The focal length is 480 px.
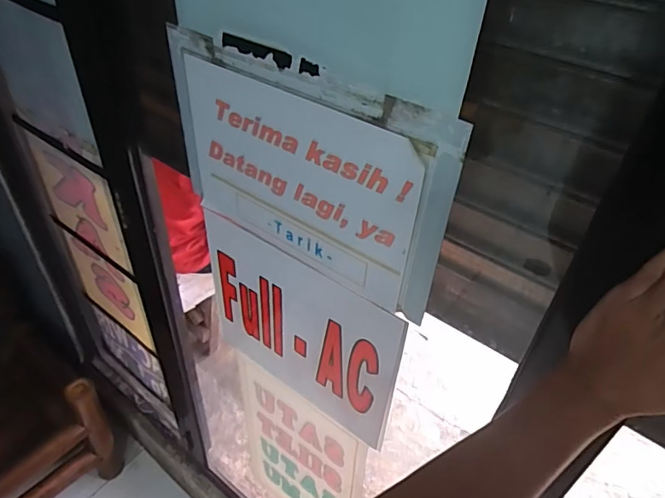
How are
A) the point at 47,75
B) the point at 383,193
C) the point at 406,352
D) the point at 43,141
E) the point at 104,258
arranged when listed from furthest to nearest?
1. the point at 406,352
2. the point at 104,258
3. the point at 43,141
4. the point at 47,75
5. the point at 383,193

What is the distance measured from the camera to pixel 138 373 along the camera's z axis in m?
1.423

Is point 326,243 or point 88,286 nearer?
point 326,243

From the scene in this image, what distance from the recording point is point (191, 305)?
1541 millimetres

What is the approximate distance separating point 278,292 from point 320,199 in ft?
0.670

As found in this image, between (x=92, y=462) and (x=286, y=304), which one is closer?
(x=286, y=304)

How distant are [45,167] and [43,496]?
0.874 meters

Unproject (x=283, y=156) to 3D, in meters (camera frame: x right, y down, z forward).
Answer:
(-0.054, -0.103, 0.532)

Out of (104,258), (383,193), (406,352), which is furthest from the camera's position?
(406,352)

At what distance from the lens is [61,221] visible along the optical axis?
3.810 ft

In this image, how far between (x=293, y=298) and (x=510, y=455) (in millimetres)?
377

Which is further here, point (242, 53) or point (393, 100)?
point (242, 53)

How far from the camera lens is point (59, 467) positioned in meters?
1.274

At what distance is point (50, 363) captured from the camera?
1.548 meters

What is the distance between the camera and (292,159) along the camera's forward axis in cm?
52.6

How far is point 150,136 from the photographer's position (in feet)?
2.938

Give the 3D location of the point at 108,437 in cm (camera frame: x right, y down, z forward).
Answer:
(-65.4, 55.3, 139.2)

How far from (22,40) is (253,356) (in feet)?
2.246

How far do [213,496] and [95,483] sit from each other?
0.394 m

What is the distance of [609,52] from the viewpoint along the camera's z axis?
410mm

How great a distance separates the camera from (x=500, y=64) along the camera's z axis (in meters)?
0.475

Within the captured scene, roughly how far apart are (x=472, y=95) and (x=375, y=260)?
0.668 ft

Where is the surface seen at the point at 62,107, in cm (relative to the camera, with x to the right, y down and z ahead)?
(-50.4, -26.4, 89.0)
